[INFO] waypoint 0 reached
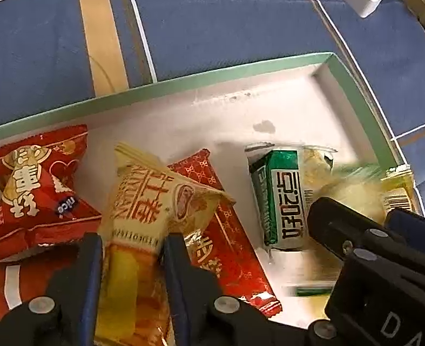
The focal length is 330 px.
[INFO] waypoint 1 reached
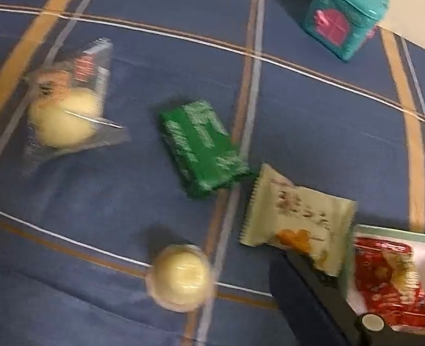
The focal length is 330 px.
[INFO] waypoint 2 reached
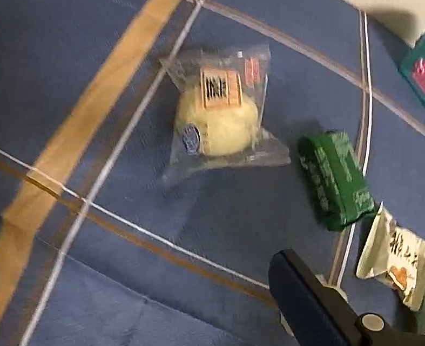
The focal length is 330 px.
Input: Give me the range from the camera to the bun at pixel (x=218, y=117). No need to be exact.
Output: 20 centimeters
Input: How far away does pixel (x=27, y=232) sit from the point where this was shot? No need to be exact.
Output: 18 centimeters
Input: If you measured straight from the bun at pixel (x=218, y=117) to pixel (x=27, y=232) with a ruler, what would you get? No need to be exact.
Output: 14 centimeters
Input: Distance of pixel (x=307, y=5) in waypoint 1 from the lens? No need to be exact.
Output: 40 centimeters
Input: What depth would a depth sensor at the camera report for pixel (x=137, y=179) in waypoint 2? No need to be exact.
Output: 22 centimeters
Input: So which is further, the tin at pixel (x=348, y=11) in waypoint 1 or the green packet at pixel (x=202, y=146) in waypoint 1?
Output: the tin
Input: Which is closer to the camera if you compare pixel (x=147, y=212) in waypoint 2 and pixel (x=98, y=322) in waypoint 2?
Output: pixel (x=98, y=322) in waypoint 2
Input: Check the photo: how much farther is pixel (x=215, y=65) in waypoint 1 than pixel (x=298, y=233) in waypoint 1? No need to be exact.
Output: 7 centimeters
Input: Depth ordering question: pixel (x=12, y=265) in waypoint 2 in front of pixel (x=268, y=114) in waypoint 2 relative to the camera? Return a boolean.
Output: true
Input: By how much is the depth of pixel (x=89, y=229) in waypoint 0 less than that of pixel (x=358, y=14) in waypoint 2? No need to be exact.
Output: 23 centimeters
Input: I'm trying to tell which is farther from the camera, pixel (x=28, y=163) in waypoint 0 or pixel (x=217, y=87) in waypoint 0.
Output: pixel (x=217, y=87) in waypoint 0
